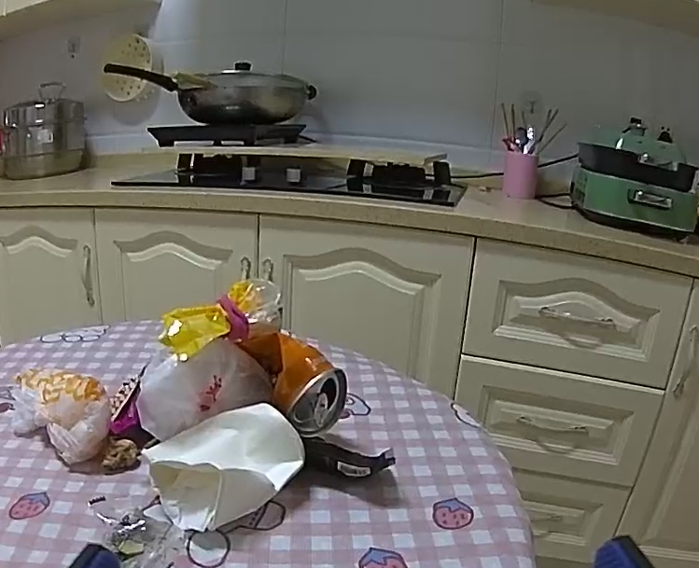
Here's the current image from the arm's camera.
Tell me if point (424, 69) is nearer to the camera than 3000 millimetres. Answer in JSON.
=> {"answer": true}
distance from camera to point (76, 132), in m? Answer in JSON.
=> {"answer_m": 1.648}
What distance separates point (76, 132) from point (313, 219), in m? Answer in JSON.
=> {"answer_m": 1.060}
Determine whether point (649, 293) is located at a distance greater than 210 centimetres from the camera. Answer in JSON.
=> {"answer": false}
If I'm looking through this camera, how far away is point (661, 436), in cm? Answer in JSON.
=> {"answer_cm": 97.6}
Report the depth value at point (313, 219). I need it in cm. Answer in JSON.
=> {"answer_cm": 105.8}
